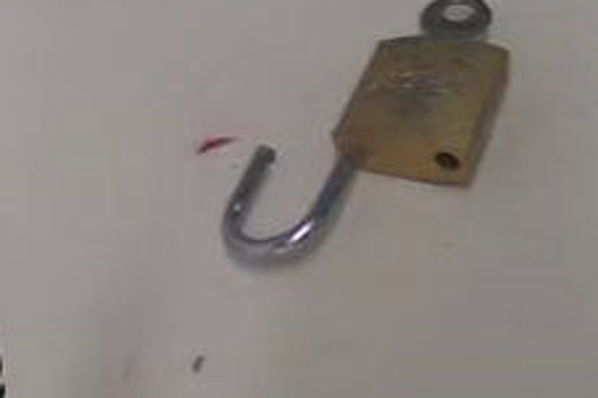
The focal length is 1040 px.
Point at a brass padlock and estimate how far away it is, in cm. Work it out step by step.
Location: (422, 104)
Opposite edges: (247, 263), (500, 48)
Size in the image = sqrt((500 - 247)^2 + (263 - 48)^2) = 332 px
Real size: about 5.5 cm
Distance from the camera = focal length * real size / size in the image = 1040 * 5.5 / 332 = 17.2 cm
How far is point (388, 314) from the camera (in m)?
0.15
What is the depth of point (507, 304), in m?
0.15
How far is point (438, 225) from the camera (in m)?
0.16
